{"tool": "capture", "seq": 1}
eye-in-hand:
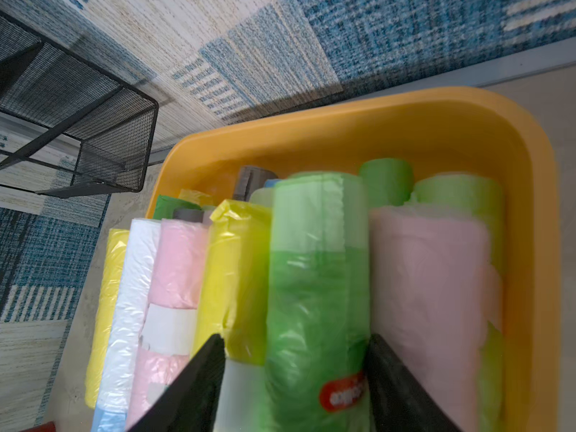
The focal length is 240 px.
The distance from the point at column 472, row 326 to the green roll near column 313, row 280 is seventy millimetres.
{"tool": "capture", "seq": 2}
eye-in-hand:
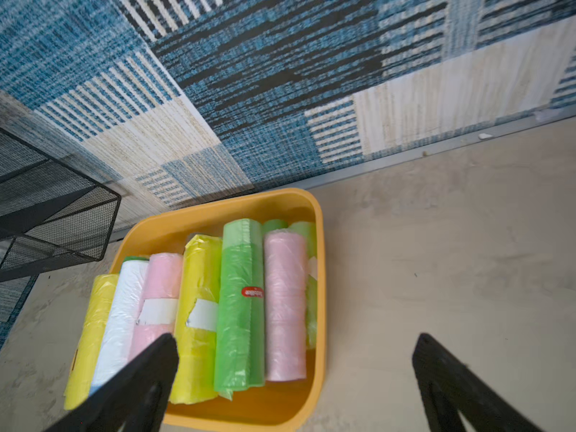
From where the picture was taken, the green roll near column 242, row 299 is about two hundred thirty millimetres away.
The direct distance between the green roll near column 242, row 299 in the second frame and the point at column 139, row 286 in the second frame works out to one hundred forty-five millimetres.
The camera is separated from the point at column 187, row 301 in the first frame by one hundred forty-three millimetres.
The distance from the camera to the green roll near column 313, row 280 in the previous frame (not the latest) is ninety-four millimetres.
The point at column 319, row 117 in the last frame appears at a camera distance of three hundred fifty-seven millimetres.
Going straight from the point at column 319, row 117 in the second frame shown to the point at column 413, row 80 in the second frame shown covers one hundred thirty millimetres.
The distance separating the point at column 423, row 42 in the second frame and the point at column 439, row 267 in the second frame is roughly two hundred forty-eight millimetres.
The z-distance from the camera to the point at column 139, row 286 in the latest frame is two hundred ninety-one millimetres.
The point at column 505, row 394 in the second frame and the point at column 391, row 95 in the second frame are three hundred thirty-three millimetres apart.
